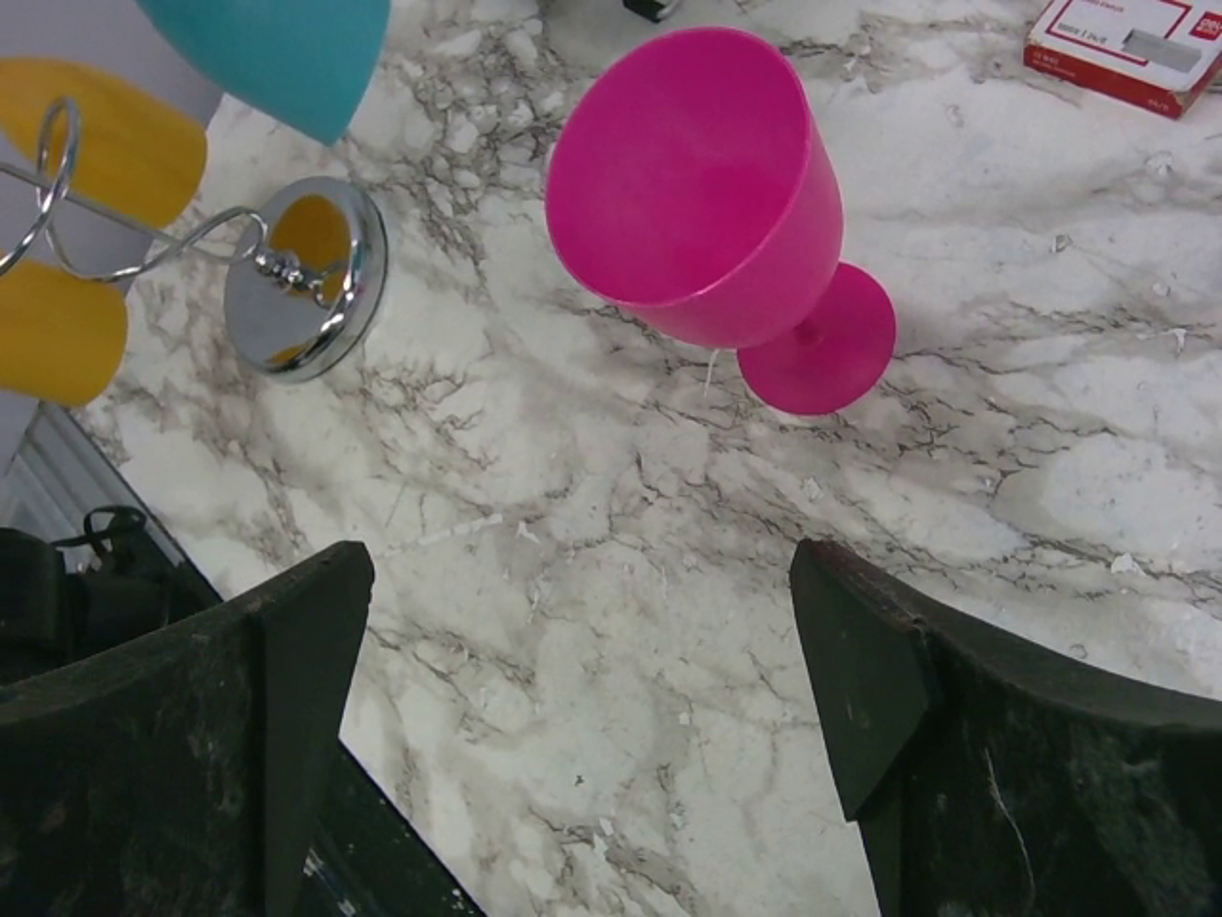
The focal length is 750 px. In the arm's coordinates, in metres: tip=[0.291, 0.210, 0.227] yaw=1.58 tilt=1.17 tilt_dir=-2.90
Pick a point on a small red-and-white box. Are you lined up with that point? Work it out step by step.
Small red-and-white box: pixel (1148, 52)
Where the gripper would land if lowered straight down: (823, 599)
Gap right in the picture ~ 0.148 m
Gap up in the picture ~ 0.207 m
Picture right, in the arm's axes = (cos(yaw), sin(yaw)) = (cos(1.58), sin(1.58)) = (-0.009, 1.000)
Picture up, in the arm's axes = (-sin(yaw), cos(yaw)) = (-1.000, -0.009)
Move = gap right * picture right + gap up * picture up = 0.148 * (-0.009, 1.000) + 0.207 * (-1.000, -0.009) = (-0.208, 0.146) m
Goal = tip + move = (0.291, 0.210) + (-0.208, 0.146) = (0.083, 0.356) m
Length of the move = sqrt((-0.208)**2 + 0.146**2) = 0.254 m
Lined up (within 0.02 m)? 0.254 >= 0.02, so no
